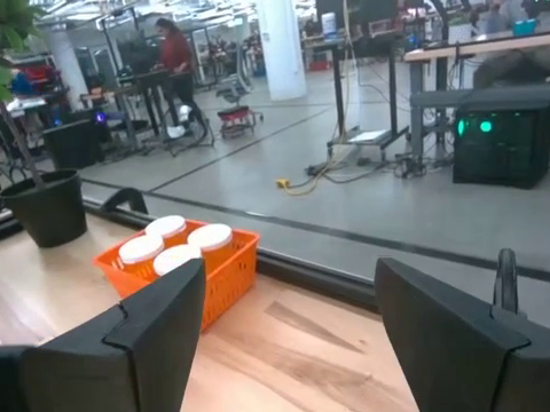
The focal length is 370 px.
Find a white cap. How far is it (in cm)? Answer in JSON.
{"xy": [174, 252], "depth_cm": 35.6}
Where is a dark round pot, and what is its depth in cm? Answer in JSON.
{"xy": [46, 207], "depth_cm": 56.5}
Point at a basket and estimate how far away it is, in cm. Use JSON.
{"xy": [229, 280], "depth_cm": 35.6}
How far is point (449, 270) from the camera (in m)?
1.651
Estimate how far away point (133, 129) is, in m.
4.947
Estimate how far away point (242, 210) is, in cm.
268.7
